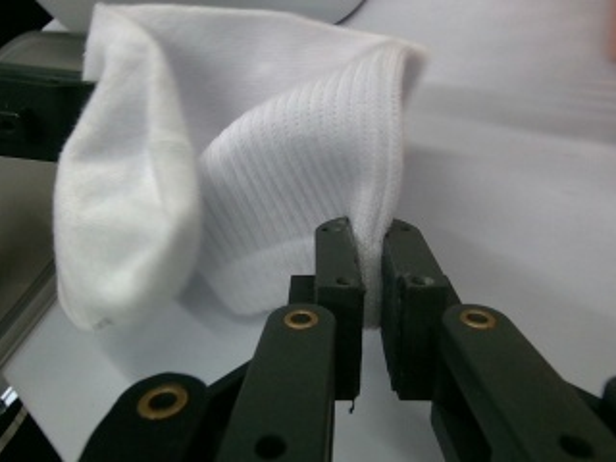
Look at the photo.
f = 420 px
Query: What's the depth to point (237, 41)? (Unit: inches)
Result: 4.1 in
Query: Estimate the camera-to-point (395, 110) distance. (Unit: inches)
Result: 3.4 in
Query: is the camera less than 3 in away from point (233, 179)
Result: no
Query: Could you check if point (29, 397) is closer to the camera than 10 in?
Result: yes
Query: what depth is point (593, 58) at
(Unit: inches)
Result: 5.2 in
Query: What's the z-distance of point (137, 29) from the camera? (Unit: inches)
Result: 3.9 in
